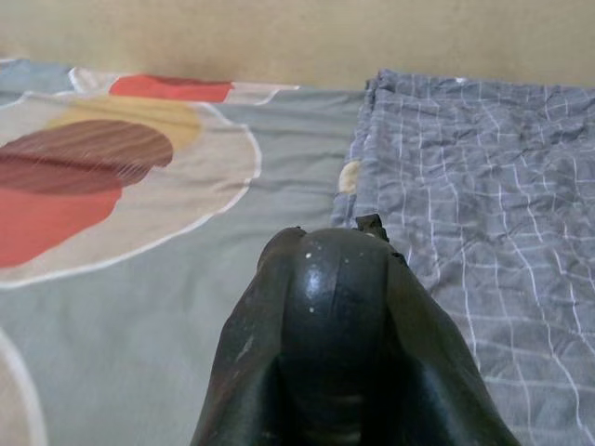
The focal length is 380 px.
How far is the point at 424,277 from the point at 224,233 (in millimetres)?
251

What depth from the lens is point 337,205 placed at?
52.9cm

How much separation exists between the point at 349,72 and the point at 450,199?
492 millimetres

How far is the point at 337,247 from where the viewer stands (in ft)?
0.209

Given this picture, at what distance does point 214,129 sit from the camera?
2.397 ft

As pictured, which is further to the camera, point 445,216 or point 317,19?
point 317,19

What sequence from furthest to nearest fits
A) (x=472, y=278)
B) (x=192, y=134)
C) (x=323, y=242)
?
(x=192, y=134), (x=472, y=278), (x=323, y=242)

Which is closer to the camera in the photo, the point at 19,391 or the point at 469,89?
the point at 19,391

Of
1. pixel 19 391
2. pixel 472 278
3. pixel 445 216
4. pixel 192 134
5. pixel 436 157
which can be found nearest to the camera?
pixel 19 391

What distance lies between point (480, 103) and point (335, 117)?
0.979ft

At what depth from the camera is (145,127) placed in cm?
72.3

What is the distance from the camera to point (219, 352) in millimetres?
70

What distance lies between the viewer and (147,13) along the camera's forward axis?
88.0cm

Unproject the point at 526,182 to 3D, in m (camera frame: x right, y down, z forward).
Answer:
(0.333, -0.050, 0.559)

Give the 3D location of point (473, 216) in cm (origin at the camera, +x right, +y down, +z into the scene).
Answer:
(22.8, -0.1, 49.9)

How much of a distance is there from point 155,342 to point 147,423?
7.5cm

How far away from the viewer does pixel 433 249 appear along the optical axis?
44.6 centimetres

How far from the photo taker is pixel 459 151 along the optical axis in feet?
2.074

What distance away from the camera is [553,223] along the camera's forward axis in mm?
488

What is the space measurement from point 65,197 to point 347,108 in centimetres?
55.1

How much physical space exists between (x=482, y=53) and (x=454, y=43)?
6.7 centimetres

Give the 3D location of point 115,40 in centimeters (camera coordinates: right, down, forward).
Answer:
(-44.6, -42.9, 92.5)
